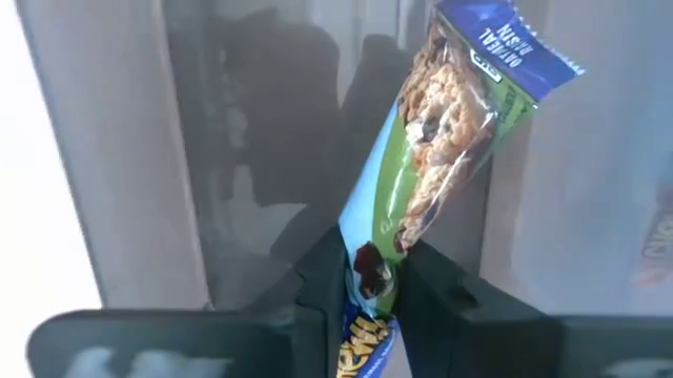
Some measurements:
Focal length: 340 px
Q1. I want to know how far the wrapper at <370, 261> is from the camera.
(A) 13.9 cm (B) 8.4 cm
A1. B

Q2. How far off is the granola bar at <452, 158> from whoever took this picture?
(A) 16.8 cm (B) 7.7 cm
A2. B

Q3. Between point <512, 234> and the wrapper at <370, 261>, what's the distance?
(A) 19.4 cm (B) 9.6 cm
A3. B

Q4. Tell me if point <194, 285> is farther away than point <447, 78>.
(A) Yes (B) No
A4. A

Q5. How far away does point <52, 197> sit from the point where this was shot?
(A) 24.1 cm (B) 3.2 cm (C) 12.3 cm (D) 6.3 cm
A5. C

